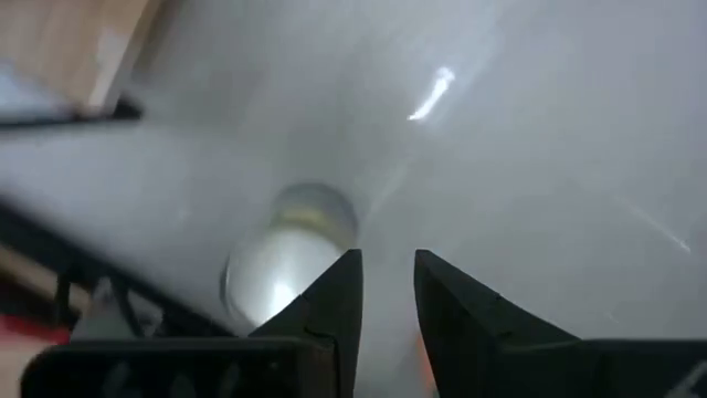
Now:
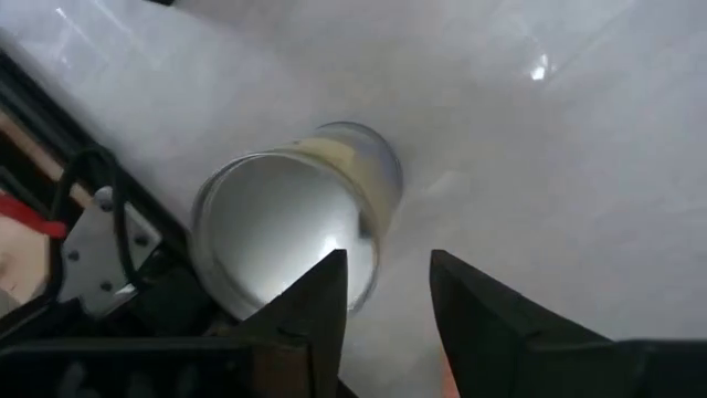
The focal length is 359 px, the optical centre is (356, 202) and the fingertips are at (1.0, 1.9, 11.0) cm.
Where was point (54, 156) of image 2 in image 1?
[47, 271]
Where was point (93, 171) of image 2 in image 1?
[88, 276]
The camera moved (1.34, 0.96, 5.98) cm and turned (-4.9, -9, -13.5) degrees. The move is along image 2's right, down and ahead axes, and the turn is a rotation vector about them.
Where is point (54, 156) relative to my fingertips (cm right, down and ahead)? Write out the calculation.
In image 1: (47, 271)
Lens distortion: small
Corrected for the turn = (47, 271) rotated by (4.9, 9, 13.5) degrees = (132, 175)
Parallax in x = 132 - 54 = 78 px
Pixels from centre = 132 - 356 = -224 px
Depth = (focal length · move right - pixels from centre · move ahead) / parallax = (359 · 1.34 - (-224) · 5.98) / 78 = (481.06 - (-1339.52)) / 78 = 1820.58 / 78 = 23.3 cm
Right of the camera ≈ -19.9 cm
Down from the camera ≈ -3.0 cm
Offset = (right, down, depth) - fingertips = (-19.9, -3.0, 23.3) - (1.0, 1.9, 11.0) = (-20.9, -4.9, 12.3) cm
Between the fingers? no
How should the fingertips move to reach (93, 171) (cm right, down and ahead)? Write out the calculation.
In image 1: (88, 276)
Lens distortion: small
Corrected for the turn = (88, 276) rotated by (4.9, 9, 13.5) degrees = (163, 188)
Parallax in x = 163 - 93 = 70 px
Pixels from centre = 163 - 356 = -193 px
Depth = (focal length · move right - pixels from centre · move ahead) / parallax = (359 · 1.34 - (-193) · 5.98) / 70 = (481.06 - (-1154.14)) / 70 = 1635.2 / 70 = 23.4 cm
Right of the camera ≈ -17.4 cm
Down from the camera ≈ -2.0 cm
Offset = (right, down, depth) - fingertips = (-17.4, -2.0, 23.4) - (1.0, 1.9, 11.0) = (-18.4, -3.9, 12.4) cm
Between the fingers? no
